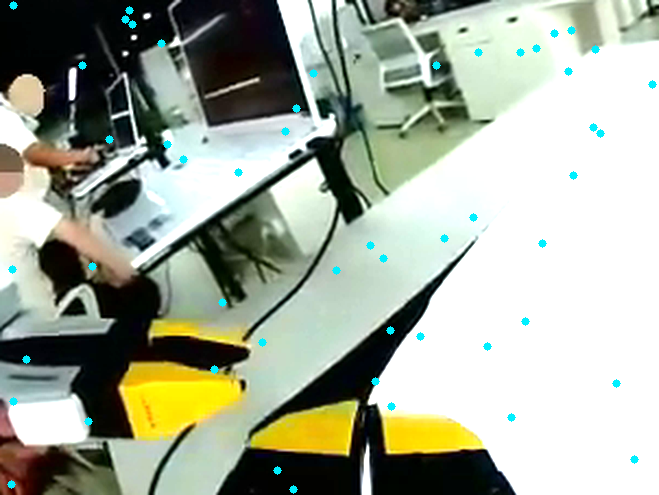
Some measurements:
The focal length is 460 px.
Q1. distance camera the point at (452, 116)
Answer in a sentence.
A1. I'd estimate 10.5ft.

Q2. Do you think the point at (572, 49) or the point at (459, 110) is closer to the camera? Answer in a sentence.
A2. Pretty sure it's the point at (572, 49).

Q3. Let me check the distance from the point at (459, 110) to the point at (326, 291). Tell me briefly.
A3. Around 10.1ft.

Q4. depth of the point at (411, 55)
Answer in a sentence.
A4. I'd say 9.6ft.

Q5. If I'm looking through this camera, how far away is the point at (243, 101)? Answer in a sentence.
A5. That's 1.9ft.

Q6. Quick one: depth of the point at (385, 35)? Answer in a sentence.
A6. I'd say 9.9ft.

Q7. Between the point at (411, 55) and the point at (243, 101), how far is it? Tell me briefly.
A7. Roughly 8.7ft.

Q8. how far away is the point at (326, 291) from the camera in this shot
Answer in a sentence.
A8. It's 1.5ft away.

